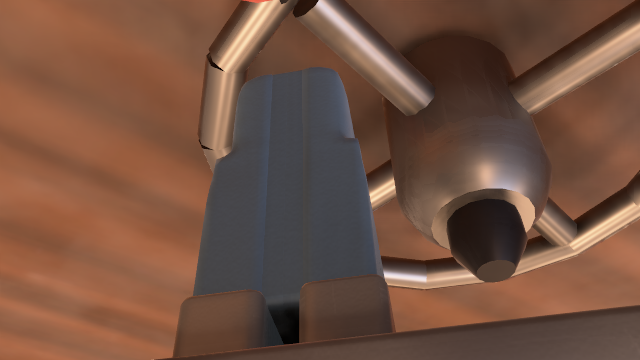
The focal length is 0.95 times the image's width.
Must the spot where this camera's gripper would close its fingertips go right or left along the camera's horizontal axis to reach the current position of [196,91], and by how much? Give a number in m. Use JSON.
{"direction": "left", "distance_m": 0.039}

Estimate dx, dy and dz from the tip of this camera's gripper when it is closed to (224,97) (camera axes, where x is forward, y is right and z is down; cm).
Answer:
(3.8, -2.4, -1.5)

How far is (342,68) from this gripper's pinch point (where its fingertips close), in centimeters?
7.9

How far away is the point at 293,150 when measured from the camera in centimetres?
10.1

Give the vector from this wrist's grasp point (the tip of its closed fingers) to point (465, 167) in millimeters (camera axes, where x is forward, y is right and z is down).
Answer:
(27, 40, 5)

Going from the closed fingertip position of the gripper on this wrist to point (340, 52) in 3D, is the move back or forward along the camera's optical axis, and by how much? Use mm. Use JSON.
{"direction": "forward", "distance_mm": 30}

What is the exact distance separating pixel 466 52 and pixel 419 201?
51 millimetres

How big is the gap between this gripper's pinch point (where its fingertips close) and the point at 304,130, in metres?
0.03

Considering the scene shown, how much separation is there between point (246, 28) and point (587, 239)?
0.482 ft

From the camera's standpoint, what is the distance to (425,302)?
31.1 centimetres

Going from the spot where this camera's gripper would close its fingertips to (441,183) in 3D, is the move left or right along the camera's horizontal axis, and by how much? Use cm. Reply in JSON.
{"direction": "right", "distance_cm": 3.5}

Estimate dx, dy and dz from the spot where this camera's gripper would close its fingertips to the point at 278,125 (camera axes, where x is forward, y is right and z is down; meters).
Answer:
(-0.025, -0.004, -0.001)

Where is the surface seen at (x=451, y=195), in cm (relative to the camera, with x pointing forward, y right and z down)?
(15.9, 3.4, 0.4)

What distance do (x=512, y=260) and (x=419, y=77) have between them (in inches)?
2.20

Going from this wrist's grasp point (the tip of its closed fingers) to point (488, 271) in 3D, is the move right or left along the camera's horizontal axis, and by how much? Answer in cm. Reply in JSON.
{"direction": "right", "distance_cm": 4.6}

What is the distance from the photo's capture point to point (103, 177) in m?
0.24

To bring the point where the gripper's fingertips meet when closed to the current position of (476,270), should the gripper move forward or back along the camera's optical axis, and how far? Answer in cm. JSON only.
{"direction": "forward", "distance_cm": 2.5}

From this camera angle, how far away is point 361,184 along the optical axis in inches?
3.65

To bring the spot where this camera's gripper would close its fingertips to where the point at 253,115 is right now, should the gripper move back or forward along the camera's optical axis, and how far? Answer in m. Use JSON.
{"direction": "back", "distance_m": 0.022}

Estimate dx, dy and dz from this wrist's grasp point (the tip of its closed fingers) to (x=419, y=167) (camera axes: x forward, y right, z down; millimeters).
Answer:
(34, 30, 5)
